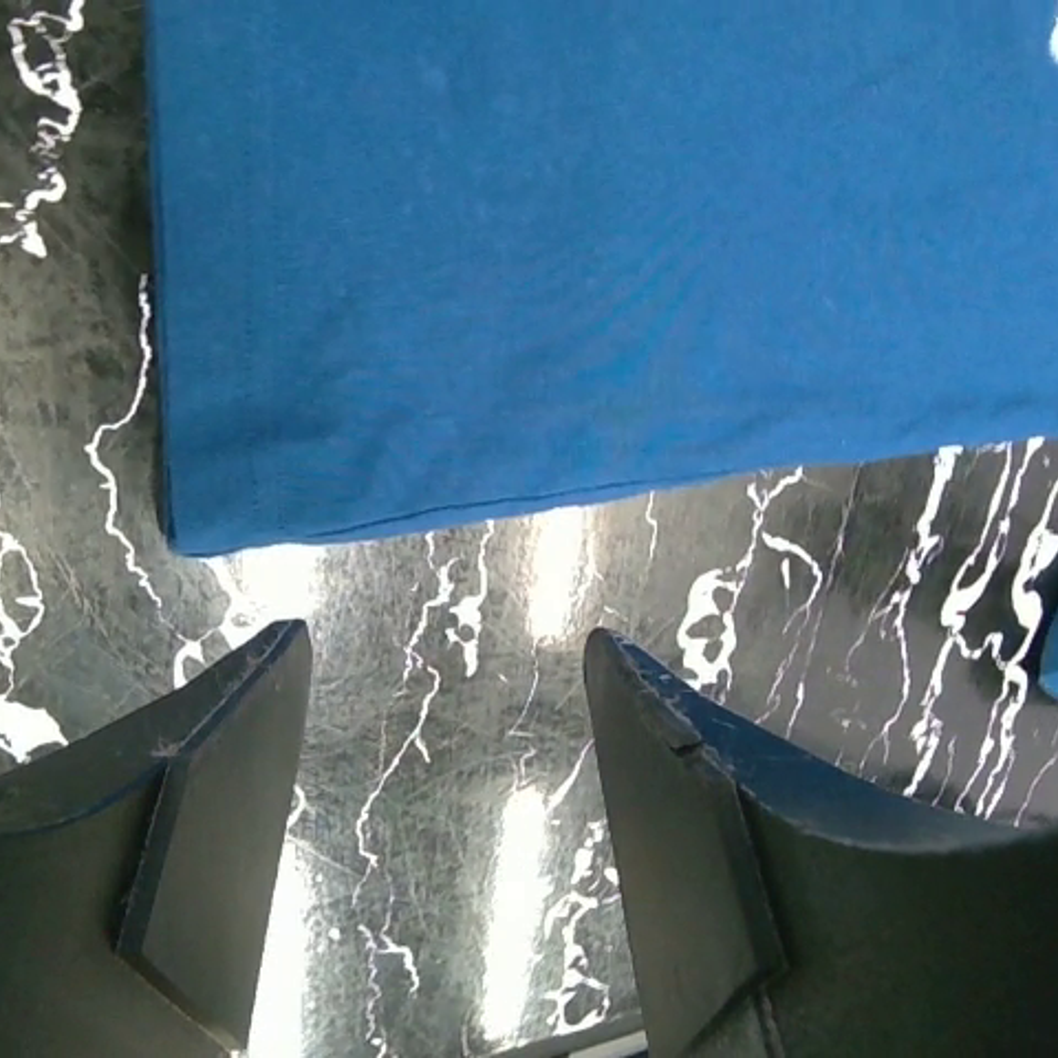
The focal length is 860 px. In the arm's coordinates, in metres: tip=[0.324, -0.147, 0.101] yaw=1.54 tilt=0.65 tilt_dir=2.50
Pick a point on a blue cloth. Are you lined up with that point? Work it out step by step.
Blue cloth: pixel (505, 254)
Spot straight below the gripper: (320, 506)
Offset right in the image ≈ 0.052 m
Offset up in the image ≈ 0.062 m
Image right, in the arm's axes = (cos(yaw), sin(yaw)) = (cos(1.54), sin(1.54)) = (0.031, 1.000)
Image up, in the arm's axes = (-sin(yaw), cos(yaw)) = (-1.000, 0.031)
Move = offset right · image right + offset up · image up = 0.052 · (0.031, 1.000) + 0.062 · (-1.000, 0.031) = (-0.060, 0.054) m
Target = tip + move = (0.324, -0.147) + (-0.060, 0.054) = (0.264, -0.093) m
Distance to move = √((-0.060)² + 0.054²) = 0.081 m
Lined up (within 0.02 m)? 0.081 ≥ 0.02, so no
